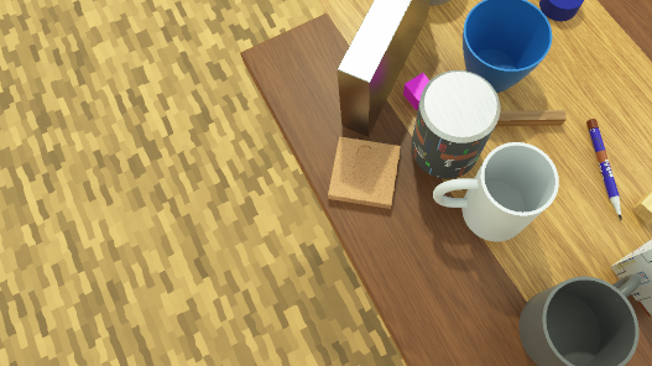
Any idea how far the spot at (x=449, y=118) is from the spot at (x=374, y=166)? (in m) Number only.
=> 0.117
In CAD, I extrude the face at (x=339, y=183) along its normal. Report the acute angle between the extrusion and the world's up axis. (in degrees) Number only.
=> 0
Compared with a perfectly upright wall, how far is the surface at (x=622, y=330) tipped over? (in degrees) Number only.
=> 0
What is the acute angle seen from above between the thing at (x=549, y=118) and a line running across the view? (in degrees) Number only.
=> 0
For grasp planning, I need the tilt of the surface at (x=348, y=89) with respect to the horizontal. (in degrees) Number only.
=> 90
